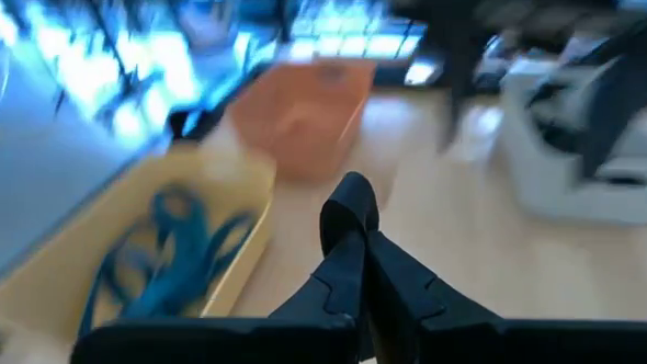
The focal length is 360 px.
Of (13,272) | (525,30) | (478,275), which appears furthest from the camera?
(478,275)

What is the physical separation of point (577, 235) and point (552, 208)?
0.107 ft

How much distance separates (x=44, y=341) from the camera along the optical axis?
0.23 m

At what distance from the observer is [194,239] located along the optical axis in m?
0.34

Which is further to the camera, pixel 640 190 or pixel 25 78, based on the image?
pixel 25 78

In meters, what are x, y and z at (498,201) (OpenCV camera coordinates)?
(0.190, 0.021, 0.380)

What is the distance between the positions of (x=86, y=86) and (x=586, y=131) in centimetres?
363.0

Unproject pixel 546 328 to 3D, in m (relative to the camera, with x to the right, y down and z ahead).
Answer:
(0.022, 0.014, 0.034)

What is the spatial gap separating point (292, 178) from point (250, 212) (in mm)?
82

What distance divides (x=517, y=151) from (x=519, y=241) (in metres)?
0.11

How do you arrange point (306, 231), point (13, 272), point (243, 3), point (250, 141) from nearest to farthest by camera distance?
point (13, 272) < point (306, 231) < point (250, 141) < point (243, 3)

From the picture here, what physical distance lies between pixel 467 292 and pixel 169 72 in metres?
3.31

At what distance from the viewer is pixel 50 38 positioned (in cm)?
323.3

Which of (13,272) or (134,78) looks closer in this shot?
(13,272)

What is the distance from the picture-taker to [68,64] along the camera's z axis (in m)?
3.30

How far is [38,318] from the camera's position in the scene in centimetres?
25.9

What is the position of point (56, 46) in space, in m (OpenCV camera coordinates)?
(-2.428, -1.231, 3.267)

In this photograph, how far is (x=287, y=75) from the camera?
544mm

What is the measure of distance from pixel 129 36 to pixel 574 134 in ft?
12.35

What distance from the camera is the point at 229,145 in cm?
51.2

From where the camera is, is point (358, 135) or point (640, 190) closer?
point (640, 190)

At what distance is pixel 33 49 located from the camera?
3349 millimetres

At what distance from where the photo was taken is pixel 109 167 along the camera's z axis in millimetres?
2074
